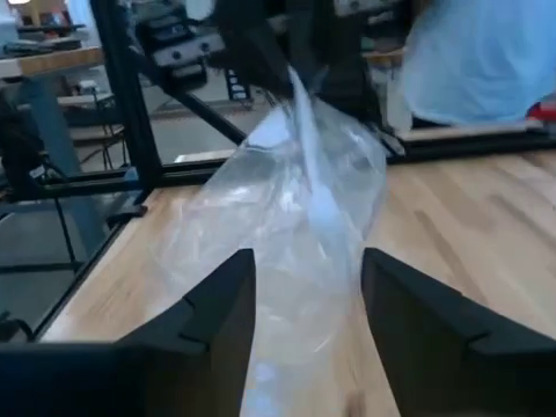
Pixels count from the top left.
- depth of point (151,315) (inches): 14.6
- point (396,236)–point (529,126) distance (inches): 17.7
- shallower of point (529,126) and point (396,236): point (396,236)
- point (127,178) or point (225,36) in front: point (225,36)
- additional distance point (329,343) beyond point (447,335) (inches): 10.0
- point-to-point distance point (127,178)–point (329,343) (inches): 19.6
